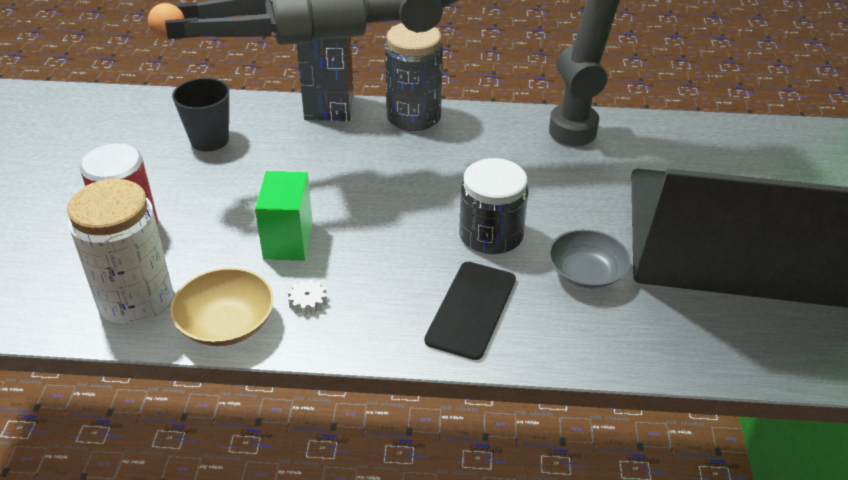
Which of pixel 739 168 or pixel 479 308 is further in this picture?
pixel 739 168

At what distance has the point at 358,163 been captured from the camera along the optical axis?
1251 mm

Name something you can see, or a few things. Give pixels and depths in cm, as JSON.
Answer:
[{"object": "laptop", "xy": [741, 235], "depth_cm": 96.9}]

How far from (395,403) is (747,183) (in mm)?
1123

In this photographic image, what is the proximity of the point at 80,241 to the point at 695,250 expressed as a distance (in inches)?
26.59

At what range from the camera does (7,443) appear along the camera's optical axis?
1.789m

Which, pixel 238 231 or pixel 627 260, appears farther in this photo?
pixel 238 231

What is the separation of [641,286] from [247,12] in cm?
59.2

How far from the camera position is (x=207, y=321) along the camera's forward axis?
1.019 metres

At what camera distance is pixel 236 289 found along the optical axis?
1.045 meters

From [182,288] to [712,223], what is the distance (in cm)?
59.8

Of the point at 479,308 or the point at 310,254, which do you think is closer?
the point at 479,308

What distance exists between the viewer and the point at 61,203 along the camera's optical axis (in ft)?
3.870

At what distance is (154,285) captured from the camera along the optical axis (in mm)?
997

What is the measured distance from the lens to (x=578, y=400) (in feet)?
3.169

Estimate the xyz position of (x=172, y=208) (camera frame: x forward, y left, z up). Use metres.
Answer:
(1.174, 0.334, 0.042)

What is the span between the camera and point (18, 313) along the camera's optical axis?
1.031 metres

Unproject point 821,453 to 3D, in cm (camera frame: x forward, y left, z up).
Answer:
(142.8, -64.3, -34.5)
